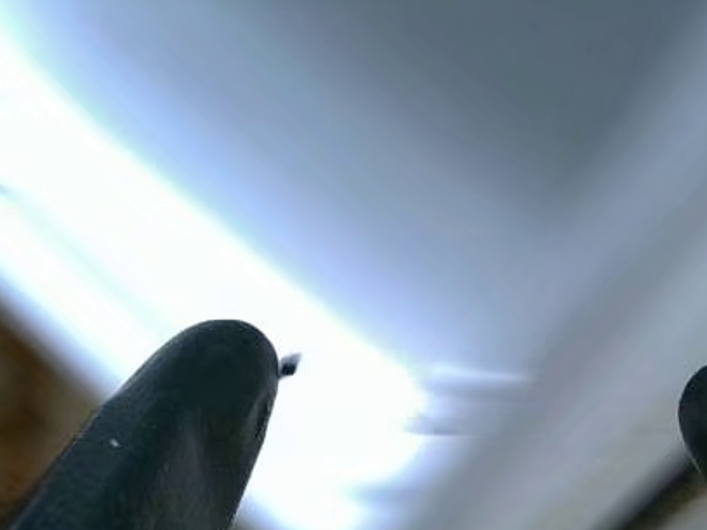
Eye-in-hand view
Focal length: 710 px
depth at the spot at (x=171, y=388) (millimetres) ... 77
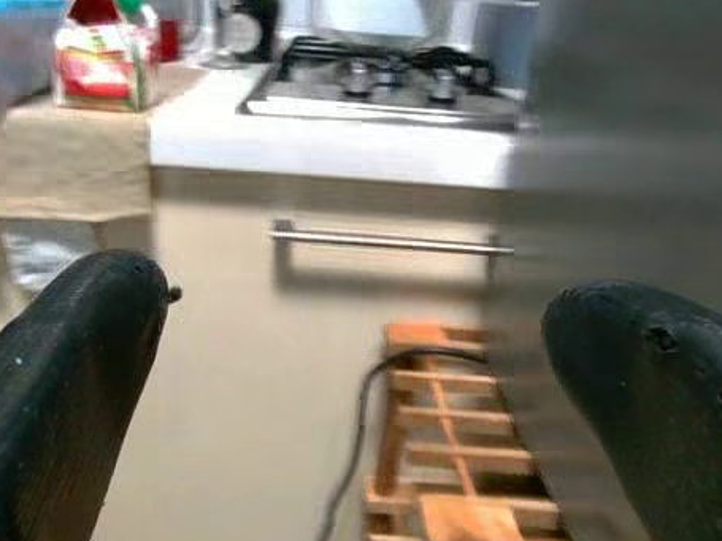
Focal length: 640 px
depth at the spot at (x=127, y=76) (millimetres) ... 488
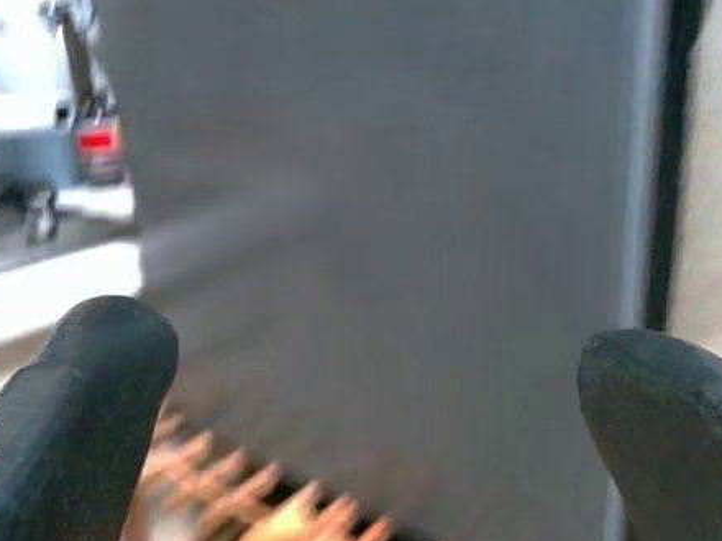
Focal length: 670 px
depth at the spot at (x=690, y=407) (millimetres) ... 76
